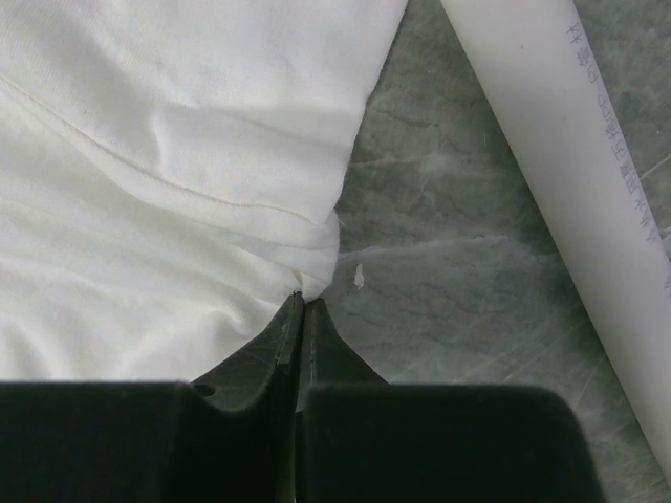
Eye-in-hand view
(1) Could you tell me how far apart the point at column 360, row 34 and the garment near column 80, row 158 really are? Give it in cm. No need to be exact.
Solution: roughly 9 cm
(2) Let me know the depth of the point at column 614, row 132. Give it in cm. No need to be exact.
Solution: roughly 11 cm
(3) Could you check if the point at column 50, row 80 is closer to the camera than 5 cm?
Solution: no
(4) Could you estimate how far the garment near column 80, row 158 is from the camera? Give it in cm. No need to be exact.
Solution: roughly 13 cm
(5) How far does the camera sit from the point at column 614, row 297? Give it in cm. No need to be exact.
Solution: roughly 13 cm
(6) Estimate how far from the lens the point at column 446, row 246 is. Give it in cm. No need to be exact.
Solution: roughly 15 cm
